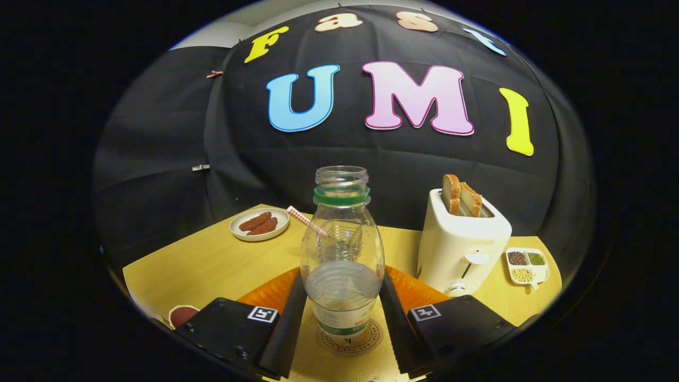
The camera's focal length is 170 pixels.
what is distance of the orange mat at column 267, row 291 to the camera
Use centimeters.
9.3
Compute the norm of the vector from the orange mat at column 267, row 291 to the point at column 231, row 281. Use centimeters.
28.7
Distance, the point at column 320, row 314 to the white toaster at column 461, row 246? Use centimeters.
19.1
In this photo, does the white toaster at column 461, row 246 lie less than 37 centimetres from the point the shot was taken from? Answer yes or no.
Yes
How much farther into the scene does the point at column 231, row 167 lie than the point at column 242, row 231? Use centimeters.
32.8
